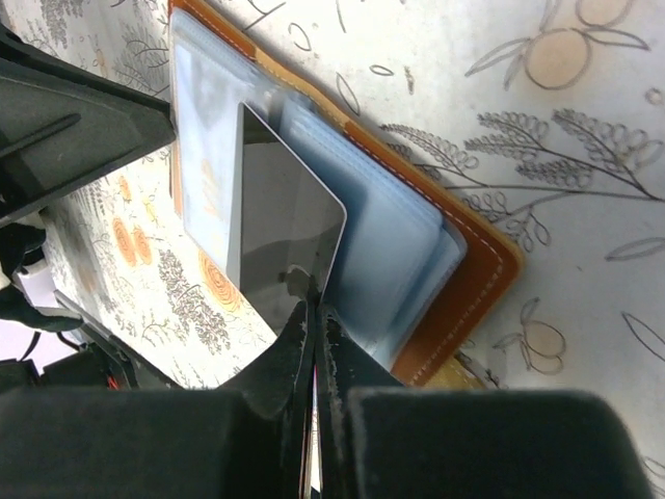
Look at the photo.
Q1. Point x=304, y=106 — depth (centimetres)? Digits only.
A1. 12.7

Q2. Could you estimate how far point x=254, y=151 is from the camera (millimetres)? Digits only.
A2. 146

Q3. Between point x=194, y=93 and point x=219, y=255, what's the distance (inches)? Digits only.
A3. 2.6

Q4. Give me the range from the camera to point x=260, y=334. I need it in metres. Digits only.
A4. 0.212

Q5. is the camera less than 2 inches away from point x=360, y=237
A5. no

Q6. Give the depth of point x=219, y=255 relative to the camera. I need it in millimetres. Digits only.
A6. 188

